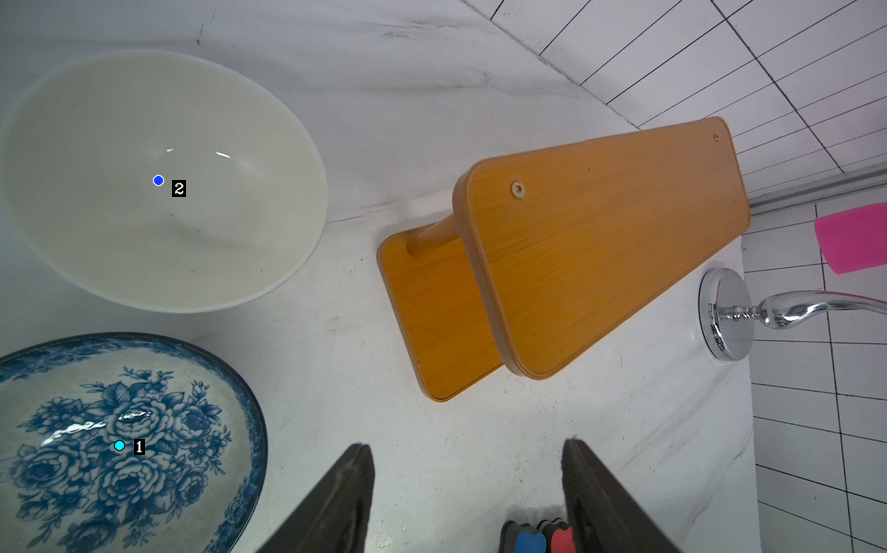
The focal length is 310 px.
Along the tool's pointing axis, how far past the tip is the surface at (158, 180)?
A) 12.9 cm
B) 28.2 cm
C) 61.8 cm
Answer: A
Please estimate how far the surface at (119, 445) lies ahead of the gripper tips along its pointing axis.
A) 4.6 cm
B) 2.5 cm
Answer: A
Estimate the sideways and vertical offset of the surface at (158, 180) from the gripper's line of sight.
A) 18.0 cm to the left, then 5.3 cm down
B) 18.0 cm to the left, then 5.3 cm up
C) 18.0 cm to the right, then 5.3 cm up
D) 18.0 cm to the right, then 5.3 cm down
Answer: B
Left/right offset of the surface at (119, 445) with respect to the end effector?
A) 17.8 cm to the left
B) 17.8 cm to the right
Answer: A
